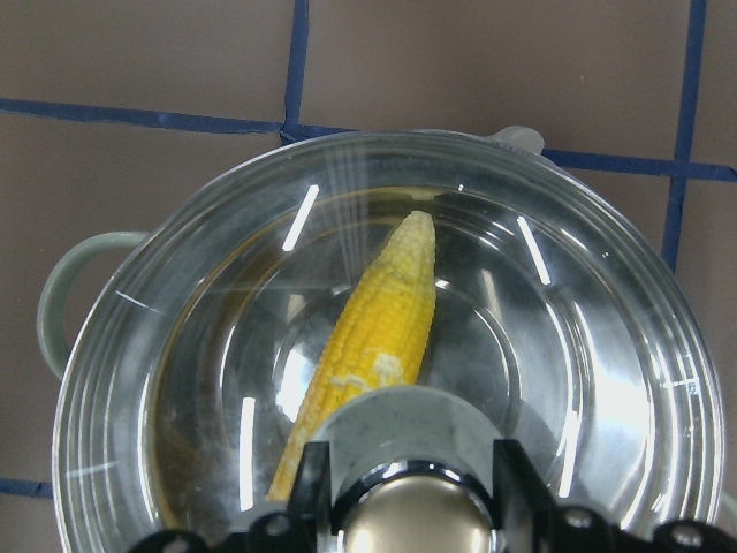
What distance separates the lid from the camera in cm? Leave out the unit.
27.2
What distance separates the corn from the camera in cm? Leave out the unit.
23.9
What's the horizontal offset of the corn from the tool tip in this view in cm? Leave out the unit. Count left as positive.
+1.0
